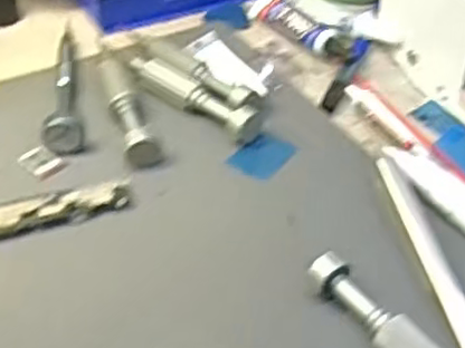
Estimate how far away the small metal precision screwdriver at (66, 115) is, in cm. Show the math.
Edge pixels: (66, 24), (66, 155)
Actual span across the line of sight: about 6.7 cm
Span in pixels = 155 - 24 = 131 px
Focal length: about 730 px
Distance from the camera = focal length * actual span / span in pixels = 730 * 6.7 / 131 = 37.3 cm
